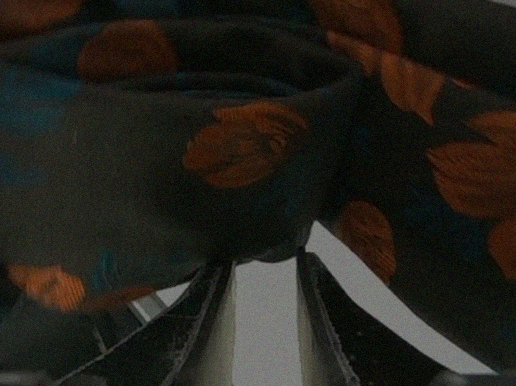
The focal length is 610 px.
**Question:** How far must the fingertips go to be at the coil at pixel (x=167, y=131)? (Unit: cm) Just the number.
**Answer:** 5.6

